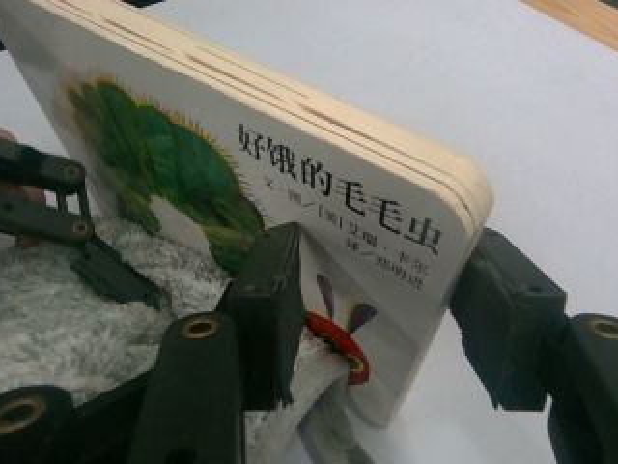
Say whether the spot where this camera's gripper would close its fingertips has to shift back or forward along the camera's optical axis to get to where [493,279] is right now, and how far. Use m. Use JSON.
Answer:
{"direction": "back", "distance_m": 0.037}

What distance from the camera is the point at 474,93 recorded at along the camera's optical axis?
0.281 m

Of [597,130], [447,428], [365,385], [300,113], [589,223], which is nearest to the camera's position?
[300,113]

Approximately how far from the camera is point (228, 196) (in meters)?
0.105

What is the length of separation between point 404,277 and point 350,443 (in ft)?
0.339

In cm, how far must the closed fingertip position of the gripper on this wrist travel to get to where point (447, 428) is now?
9.4

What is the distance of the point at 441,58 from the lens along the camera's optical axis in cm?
30.8

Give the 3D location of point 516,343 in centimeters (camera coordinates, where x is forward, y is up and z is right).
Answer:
(7.0, -1.9, 3.6)

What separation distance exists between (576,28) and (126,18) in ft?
1.266

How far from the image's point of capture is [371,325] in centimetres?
10.1

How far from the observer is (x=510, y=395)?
73 millimetres

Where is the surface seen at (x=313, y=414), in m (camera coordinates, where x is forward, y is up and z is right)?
(0.166, -0.072, 0.002)

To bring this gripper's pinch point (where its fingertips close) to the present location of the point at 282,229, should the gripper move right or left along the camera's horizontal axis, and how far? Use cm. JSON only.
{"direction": "left", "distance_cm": 2.2}

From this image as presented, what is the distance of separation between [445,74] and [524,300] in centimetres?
26.8

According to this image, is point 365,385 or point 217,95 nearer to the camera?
point 217,95

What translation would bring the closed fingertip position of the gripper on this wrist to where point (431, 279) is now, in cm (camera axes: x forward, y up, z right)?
(-3.3, -0.1, 0.7)

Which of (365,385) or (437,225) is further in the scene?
(365,385)

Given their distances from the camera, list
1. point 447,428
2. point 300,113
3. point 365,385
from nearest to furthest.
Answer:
point 300,113 < point 365,385 < point 447,428

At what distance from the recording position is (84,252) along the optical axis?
0.564 ft

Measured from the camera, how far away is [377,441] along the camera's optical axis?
6.36 inches

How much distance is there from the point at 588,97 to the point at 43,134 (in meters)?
0.370

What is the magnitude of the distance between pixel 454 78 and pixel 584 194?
12.4 centimetres

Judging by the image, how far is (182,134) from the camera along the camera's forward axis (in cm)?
10.0

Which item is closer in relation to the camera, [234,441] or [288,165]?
[234,441]

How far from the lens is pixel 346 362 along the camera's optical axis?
13.7 cm

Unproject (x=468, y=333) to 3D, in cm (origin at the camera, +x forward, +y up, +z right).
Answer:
(8.4, -2.1, 3.3)

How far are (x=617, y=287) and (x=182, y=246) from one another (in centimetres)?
20.1
